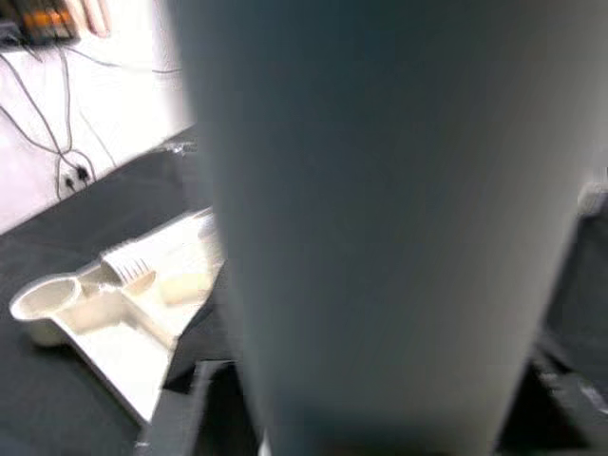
The estimated depth of the point at (552, 38) from the camera is 4 centimetres.
Looking at the point at (270, 64) and the point at (32, 350), what sits nearer the lens is the point at (270, 64).
As for the point at (38, 264) and the point at (119, 350), the farther away is the point at (38, 264).
The camera is separated from the point at (14, 392) by 34 centimetres.
The 3D distance between the point at (32, 350) and the point at (402, 72) comes to 47 centimetres.
